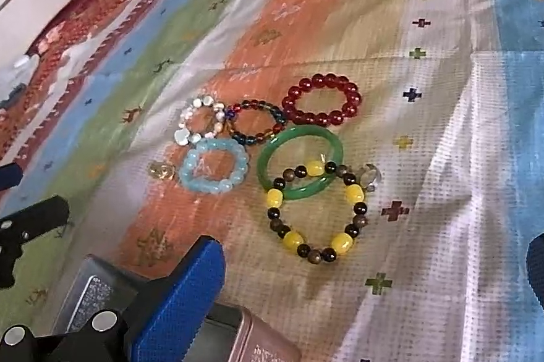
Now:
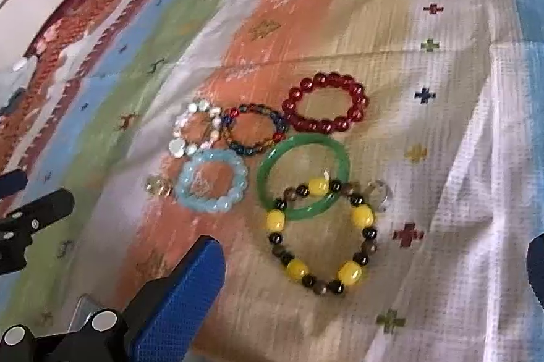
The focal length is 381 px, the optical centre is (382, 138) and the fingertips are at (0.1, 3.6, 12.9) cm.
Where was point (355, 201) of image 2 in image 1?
[348, 181]
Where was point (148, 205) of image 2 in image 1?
[151, 188]
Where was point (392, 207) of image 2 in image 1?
[381, 188]
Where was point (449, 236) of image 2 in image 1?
[432, 212]
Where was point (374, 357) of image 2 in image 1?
[364, 317]
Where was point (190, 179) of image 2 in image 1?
[193, 165]
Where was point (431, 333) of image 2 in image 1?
[416, 293]
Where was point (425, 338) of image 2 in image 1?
[410, 298]
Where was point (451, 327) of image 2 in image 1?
[434, 288]
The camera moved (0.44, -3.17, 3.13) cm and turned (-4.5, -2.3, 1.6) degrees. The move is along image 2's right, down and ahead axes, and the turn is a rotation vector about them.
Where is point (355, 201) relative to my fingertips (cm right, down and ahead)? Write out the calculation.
Same point in image 1: (348, 181)
Lens distortion: small
Without the rotation = (348, 181) rotated by (4.5, 2.3, -1.6) degrees = (364, 152)
Disparity in y = 152 - 201 = -49 px
Pixels from centre = 152 - 138 = 14 px
Depth = (focal length · move down - pixels from centre · move ahead) / disparity = (381 · (-3.17) - 14 · 3.13) / (-49) = (-1207.77 - 43.82) / (-49) = -1251.59 / (-49) = 25.5 cm
Right of the camera = (x - centre x) · depth / focal length = (355 - 382) · 25.5 / 381 = -1.8 cm
Down from the camera = (y - centre y) · depth / focal length = (201 - 138) · 25.5 / 381 = 4.2 cm
From the fingertips = (right, down, depth) - fingertips = (-1.8, 4.2, 25.5) - (0.1, 3.6, 12.9) = (-1.9, 0.6, 12.6) cm
Between the fingers? no
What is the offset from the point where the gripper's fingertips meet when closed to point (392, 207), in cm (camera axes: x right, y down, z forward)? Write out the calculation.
Same point in image 1: (381, 188)
Lens distortion: small
Without the rotation = (381, 188) rotated by (4.5, 2.3, -1.6) degrees = (397, 158)
Disparity in y = 158 - 207 = -49 px
Pixels from centre = 158 - 138 = 20 px
Depth = (focal length · move down - pixels from centre · move ahead) / disparity = (381 · (-3.17) - 20 · 3.13) / (-49) = (-1207.77 - 62.6) / (-49) = -1270.37 / (-49) = 25.9 cm
Right of the camera = (x - centre x) · depth / focal length = (392 - 382) · 25.9 / 381 = 0.7 cm
Down from the camera = (y - centre y) · depth / focal length = (207 - 138) · 25.9 / 381 = 4.7 cm
From the fingertips = (right, down, depth) - fingertips = (0.7, 4.7, 25.9) - (0.1, 3.6, 12.9) = (0.6, 1.1, 13.0) cm
Between the fingers? no
